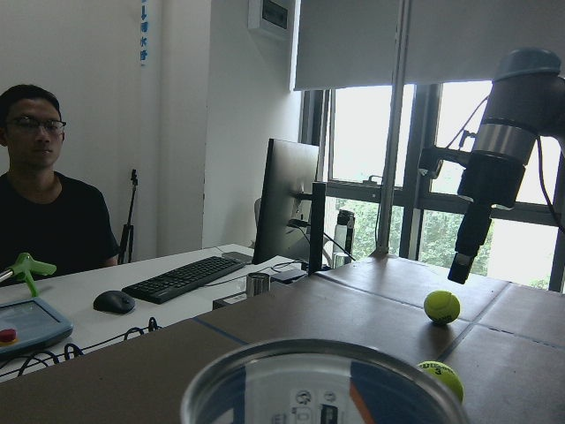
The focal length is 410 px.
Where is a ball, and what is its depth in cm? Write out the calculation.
Pixel: (442, 306)
Opposite edges: (434, 292), (449, 322)
Span in the image = √((449 - 434)² + (322 - 292)²) = 34 px
Actual span ≈ 6.2 cm
Depth = focal length × actual span / span in the image = 410 × 6.2 / 34 = 74.8 cm
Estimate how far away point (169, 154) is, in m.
2.545
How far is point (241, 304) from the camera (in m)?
0.855
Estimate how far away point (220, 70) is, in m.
2.394
